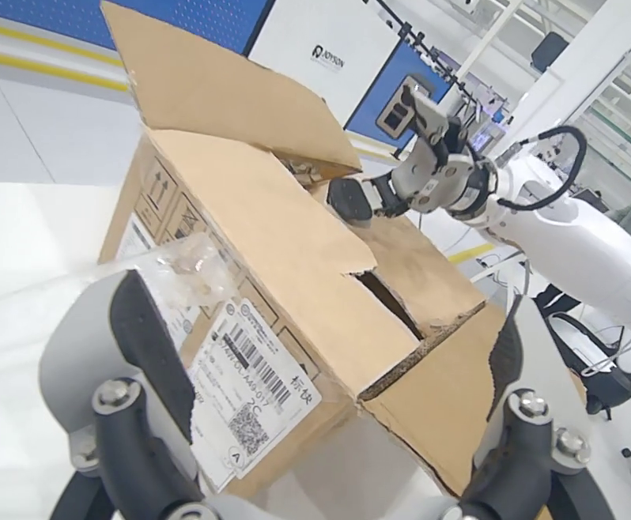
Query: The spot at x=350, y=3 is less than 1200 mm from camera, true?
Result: No
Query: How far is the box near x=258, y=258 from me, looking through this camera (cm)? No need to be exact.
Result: Roughly 23 cm
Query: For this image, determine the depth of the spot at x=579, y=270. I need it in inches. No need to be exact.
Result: Roughly 17 in
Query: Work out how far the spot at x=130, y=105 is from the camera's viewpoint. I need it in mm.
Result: Roughly 1920 mm
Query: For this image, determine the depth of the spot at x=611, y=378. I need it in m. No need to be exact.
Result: Roughly 2.25 m
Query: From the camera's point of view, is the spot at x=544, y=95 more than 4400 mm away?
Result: Yes
